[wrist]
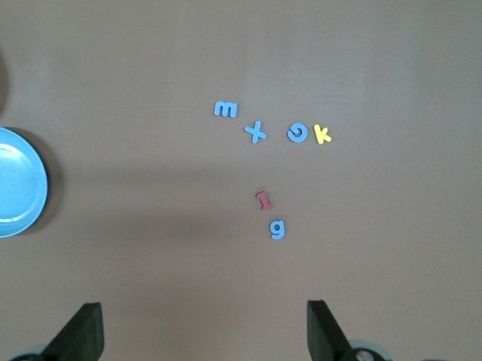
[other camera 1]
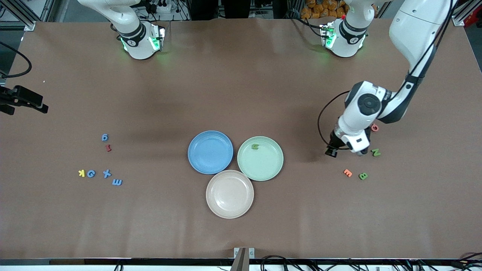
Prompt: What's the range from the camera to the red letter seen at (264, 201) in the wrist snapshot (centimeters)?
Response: 60.6 centimetres

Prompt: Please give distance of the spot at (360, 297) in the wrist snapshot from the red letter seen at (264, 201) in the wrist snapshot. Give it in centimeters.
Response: 25.0 centimetres

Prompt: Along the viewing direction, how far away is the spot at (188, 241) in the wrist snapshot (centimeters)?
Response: 62.3 centimetres

